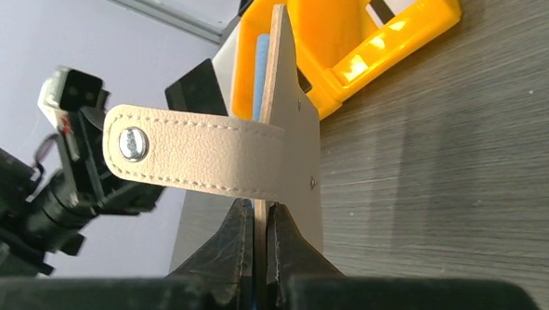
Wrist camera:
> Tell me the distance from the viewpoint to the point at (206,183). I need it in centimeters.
10.4 centimeters
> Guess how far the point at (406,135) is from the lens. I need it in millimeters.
316 millimeters
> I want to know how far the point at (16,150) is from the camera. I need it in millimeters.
729 millimeters
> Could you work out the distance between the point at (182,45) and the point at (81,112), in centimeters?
58.4 centimeters
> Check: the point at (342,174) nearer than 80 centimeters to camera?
Yes
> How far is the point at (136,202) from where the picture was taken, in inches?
13.7 inches
